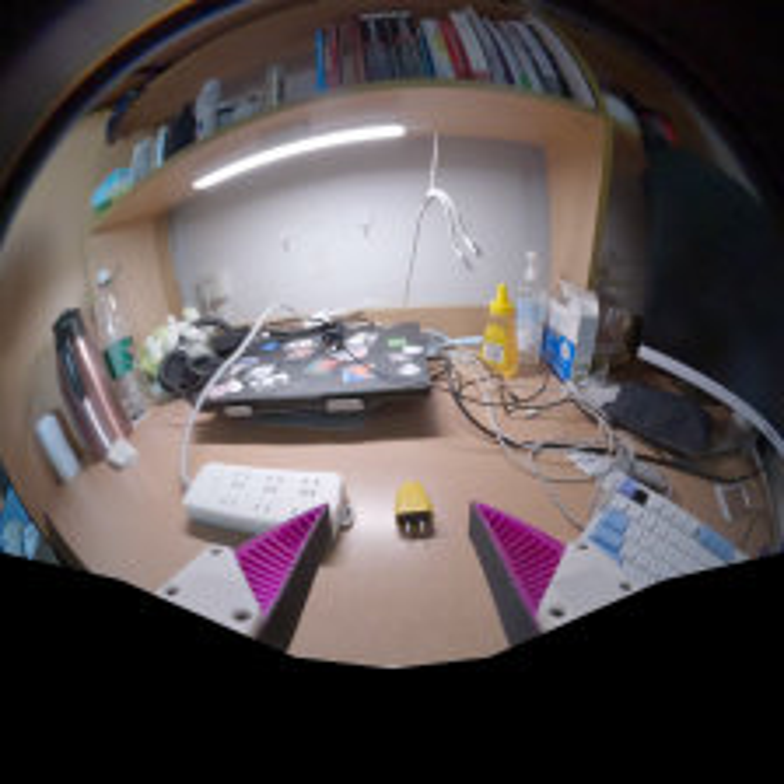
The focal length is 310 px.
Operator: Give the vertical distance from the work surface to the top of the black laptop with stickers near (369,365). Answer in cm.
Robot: 6.3
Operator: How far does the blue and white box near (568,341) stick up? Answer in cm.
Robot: 13.9
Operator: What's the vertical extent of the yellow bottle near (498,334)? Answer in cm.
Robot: 14.0
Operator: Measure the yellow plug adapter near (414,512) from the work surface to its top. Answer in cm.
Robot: 2.7
